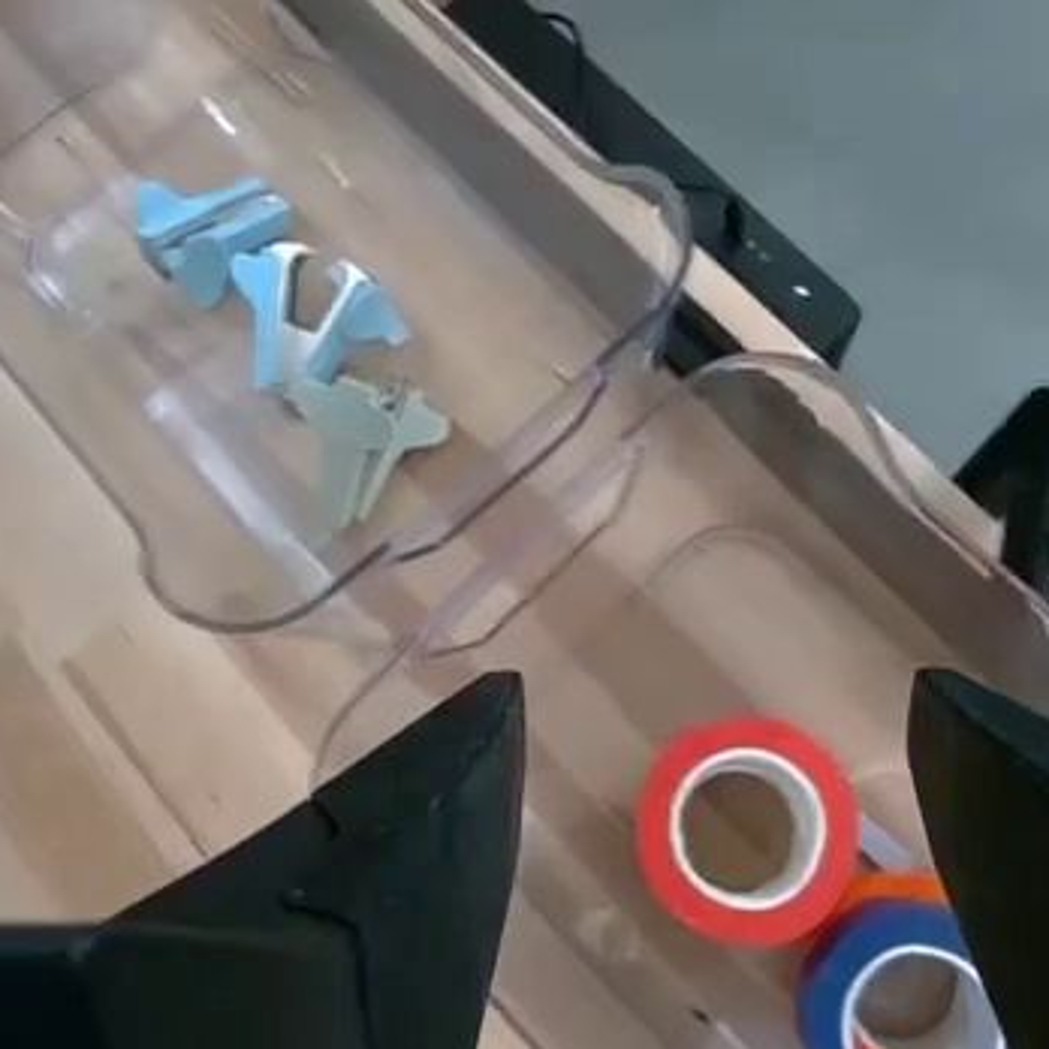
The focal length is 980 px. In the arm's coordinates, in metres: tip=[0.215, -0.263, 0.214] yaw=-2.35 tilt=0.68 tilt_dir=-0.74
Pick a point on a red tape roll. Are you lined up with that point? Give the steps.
Red tape roll: at (746, 818)
Where the gripper would land if it went straight down: (695, 801)
Gap right in the image: about 0.018 m
Gap up in the image: about -0.002 m
Image right, in the arm's axes = (cos(yaw), sin(yaw)) = (cos(-2.35), sin(-2.35)) = (-0.703, -0.711)
Image up, in the arm's axes = (-sin(yaw), cos(yaw)) = (0.711, -0.703)
Move = gap right * image right + gap up * image up = 0.018 * (-0.703, -0.711) + (-0.002) * (0.711, -0.703) = (-0.014, -0.011) m
New position = tip + move = (0.215, -0.263) + (-0.014, -0.011) = (0.201, -0.274) m
Distance to move = sqrt((-0.014)^2 + (-0.011)^2) = 0.018 m
Lined up (within 0.02 m)? 0.018 < 0.02, so yes
